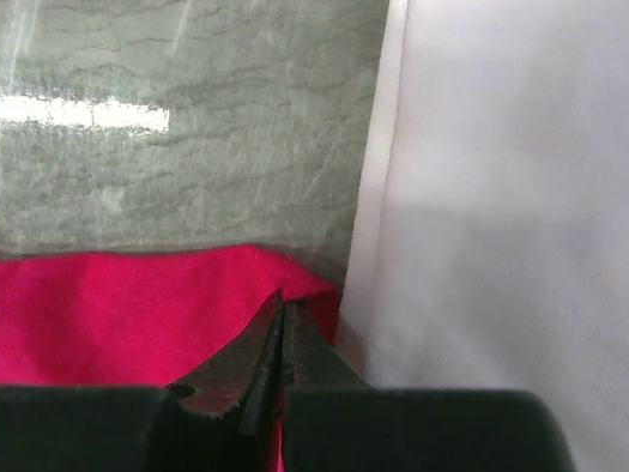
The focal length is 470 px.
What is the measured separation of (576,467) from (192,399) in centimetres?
9.1

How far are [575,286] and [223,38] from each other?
0.362ft

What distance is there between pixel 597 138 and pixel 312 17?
0.261 ft

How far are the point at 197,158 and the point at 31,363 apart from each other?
8.5 centimetres

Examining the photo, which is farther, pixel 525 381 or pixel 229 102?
pixel 229 102

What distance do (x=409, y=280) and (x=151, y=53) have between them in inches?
3.75

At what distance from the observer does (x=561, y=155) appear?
10.1cm

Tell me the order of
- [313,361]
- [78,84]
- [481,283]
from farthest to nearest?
[78,84] → [481,283] → [313,361]

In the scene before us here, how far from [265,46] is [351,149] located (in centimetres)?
3.8

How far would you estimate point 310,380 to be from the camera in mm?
82

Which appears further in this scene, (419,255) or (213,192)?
(213,192)

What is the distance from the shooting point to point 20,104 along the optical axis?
134mm

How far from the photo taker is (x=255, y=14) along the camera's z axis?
13.2 centimetres

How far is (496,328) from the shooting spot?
0.113 metres

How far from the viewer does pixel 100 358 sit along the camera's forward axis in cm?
15.2

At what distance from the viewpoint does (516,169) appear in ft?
0.343

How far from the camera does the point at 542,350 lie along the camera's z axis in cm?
10.9

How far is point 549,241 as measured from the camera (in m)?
0.105

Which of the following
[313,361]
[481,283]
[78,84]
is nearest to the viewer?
[313,361]

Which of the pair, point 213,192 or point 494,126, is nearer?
point 494,126

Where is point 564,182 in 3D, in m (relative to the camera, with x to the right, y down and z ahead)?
(0.054, -0.011, 0.102)

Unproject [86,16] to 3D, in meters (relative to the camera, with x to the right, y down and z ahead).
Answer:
(-0.063, -0.061, 0.130)

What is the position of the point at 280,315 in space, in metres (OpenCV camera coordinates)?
(-0.009, 0.021, 0.124)
